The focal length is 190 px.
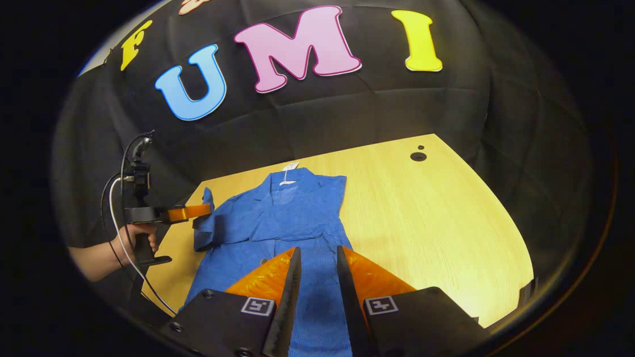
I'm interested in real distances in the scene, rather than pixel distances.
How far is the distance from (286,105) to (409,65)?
1.525 ft

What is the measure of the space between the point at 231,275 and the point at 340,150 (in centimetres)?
61.7

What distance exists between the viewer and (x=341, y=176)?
1.773 feet

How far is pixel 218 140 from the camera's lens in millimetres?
687

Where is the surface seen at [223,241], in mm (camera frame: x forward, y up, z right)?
(427, -197, -258)

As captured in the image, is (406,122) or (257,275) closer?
(257,275)

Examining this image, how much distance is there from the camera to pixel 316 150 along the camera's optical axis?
722mm

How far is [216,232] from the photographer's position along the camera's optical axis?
471 mm

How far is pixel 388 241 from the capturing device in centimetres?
32.6

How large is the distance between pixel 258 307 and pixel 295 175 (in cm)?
57.1

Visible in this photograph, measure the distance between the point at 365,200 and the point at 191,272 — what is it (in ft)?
1.77

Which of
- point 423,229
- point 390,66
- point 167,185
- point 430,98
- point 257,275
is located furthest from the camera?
point 167,185

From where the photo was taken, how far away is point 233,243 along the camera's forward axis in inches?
16.22

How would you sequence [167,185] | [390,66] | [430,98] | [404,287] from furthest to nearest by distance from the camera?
1. [167,185]
2. [430,98]
3. [390,66]
4. [404,287]

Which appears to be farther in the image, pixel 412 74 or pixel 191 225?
pixel 191 225

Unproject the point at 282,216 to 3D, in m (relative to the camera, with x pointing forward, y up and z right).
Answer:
(0.464, -0.112, -0.093)

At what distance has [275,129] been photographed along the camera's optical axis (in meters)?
0.66

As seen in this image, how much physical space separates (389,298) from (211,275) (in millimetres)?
434

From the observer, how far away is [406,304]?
57 millimetres

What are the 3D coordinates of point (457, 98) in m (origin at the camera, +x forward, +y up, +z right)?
(0.505, 0.365, 0.568)

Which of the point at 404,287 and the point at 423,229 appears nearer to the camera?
the point at 404,287

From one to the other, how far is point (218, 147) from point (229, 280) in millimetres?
624

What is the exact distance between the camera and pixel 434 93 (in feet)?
1.67
